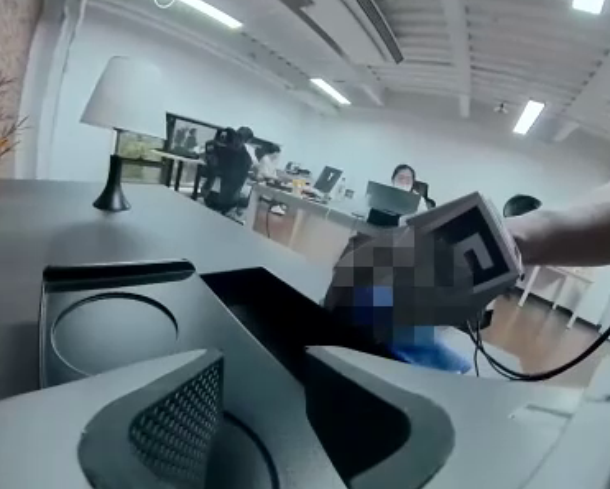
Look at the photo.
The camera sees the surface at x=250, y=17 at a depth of 2.3 m.
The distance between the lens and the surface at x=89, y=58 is 1.8 m.
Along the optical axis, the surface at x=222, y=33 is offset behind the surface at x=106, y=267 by 2.3 m.
